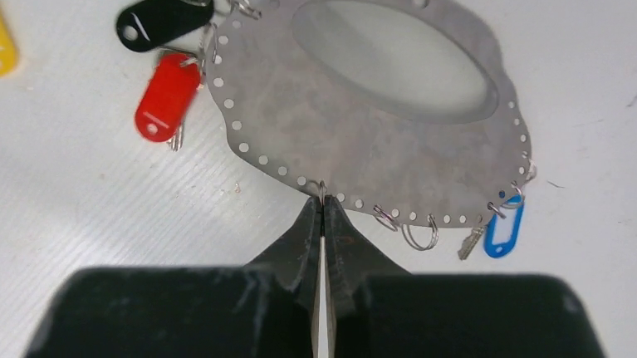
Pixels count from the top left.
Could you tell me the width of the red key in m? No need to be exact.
0.02 metres
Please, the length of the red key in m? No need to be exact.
0.05 metres
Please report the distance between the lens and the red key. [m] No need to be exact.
0.18 metres
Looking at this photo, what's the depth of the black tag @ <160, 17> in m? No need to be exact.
0.17 metres
